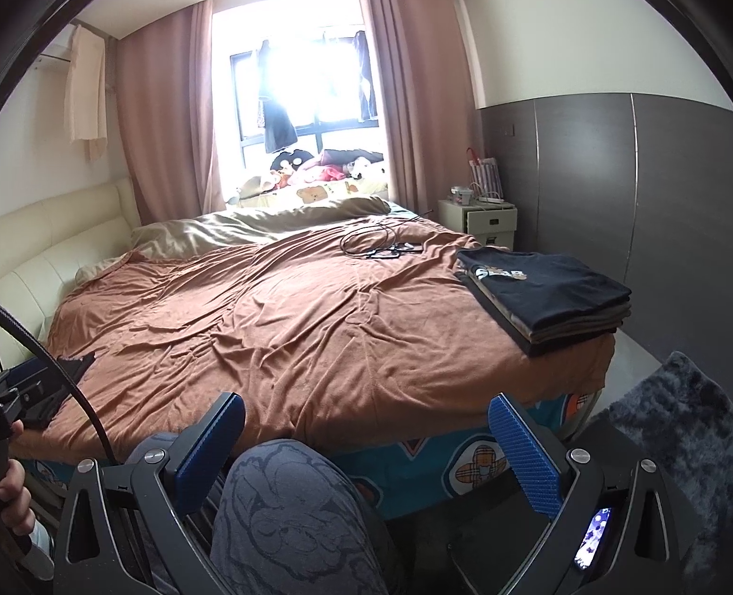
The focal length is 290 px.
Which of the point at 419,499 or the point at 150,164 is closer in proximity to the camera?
the point at 419,499

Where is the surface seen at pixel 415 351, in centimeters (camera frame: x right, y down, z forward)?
(7.4, 8.2, 43.9)

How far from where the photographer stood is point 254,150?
200.3 cm

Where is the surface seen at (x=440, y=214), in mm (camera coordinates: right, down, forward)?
(541, -612, 2069)

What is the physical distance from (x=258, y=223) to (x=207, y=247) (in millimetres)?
305

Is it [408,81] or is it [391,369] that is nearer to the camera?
[391,369]

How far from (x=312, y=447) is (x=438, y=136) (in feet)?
7.140

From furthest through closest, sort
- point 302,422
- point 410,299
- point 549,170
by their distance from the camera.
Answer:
point 549,170 → point 410,299 → point 302,422

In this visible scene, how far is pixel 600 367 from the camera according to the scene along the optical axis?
45.1 centimetres

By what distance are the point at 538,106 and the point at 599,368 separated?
1666 millimetres

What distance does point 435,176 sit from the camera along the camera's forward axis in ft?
6.570

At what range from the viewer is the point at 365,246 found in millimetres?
978

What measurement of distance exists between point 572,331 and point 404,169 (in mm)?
1806

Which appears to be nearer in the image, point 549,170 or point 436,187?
point 549,170

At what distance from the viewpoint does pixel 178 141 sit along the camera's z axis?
1.468 meters

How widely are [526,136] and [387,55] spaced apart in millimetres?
1099

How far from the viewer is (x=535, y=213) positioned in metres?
1.646

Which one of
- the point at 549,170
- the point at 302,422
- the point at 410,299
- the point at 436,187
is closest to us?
the point at 302,422

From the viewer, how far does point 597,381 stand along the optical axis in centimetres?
45.9

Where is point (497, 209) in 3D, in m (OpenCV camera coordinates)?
(0.877, -0.598, 1.786)

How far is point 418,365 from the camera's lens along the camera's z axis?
0.409 metres

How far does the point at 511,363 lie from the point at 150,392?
0.593 m

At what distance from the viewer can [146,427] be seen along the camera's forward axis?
1.024ft
